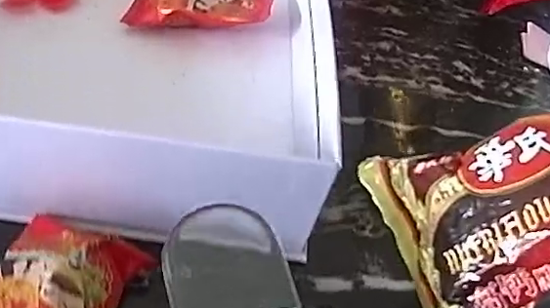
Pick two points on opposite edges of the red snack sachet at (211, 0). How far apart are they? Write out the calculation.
True span ≈ 7.9 cm
Edge pixels: (134, 0), (273, 0)
Apparent span = 273 - 134 = 139 px
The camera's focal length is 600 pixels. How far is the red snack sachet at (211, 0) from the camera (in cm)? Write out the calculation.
Distance = focal length × true span / apparent span = 600 × 7.9 / 139 = 34.1 cm
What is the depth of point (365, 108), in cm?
31.7
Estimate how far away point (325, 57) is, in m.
0.254
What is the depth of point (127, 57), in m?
0.312
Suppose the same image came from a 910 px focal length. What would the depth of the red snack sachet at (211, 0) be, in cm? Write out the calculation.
Distance = focal length × true span / apparent span = 910 × 7.9 / 139 = 51.7 cm
